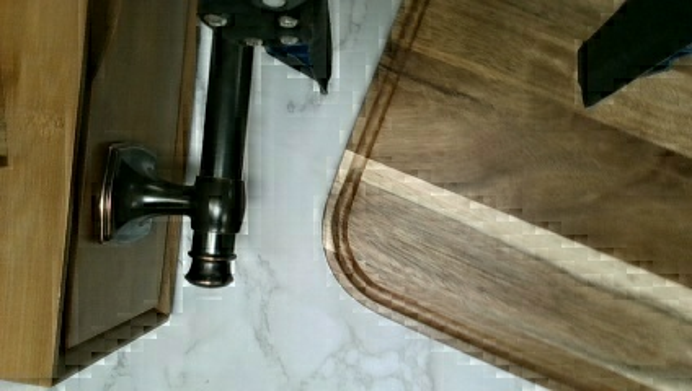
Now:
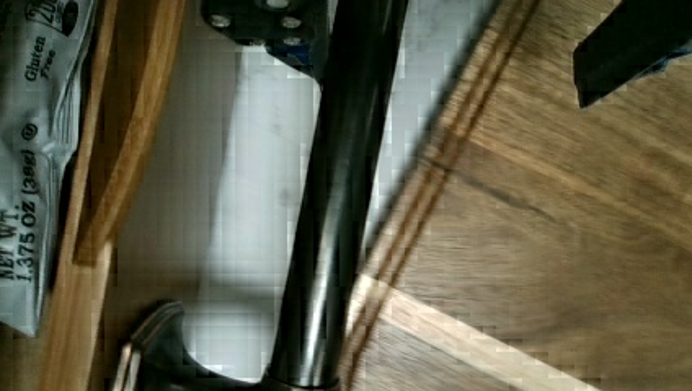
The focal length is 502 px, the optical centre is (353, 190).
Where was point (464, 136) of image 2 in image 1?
[408, 47]
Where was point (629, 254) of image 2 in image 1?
[535, 120]
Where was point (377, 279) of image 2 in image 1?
[357, 153]
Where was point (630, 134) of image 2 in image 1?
[528, 33]
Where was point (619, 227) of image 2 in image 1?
[526, 101]
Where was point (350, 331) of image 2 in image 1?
[340, 189]
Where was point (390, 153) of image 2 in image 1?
[361, 69]
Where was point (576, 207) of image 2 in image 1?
[493, 90]
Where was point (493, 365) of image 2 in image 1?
[443, 207]
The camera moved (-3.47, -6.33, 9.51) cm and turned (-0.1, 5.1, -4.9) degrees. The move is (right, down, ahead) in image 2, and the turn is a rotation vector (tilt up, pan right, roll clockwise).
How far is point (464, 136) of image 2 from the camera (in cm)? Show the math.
Match in image 1: (408, 47)
Lens distortion: small
With the camera's turn undone = (408, 47) rotated by (0.1, -5.1, 4.9) degrees = (375, 50)
Shift in x = 375 - 464 = -89 px
Pixels from centre = 375 - 353 = 22 px
Depth = (focal length × move right - pixels from centre × move ahead) / shift = (502 × (-3.47) - 22 × 9.51) / (-89) = (-1741.94 - 209.22) / (-89) = -1951.16 / (-89) = 21.9 cm
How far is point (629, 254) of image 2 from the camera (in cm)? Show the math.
Match in image 1: (535, 120)
Lens distortion: small
With the camera's turn undone = (535, 120) rotated by (0.1, -5.1, 4.9) degrees = (491, 135)
Shift in x = 491 - 629 = -138 px
Pixels from centre = 491 - 353 = 138 px
Depth = (focal length × move right - pixels from centre × move ahead) / shift = (502 × (-3.47) - 138 × 9.51) / (-138) = (-1741.94 - 1312.38) / (-138) = -3054.32 / (-138) = 22.1 cm
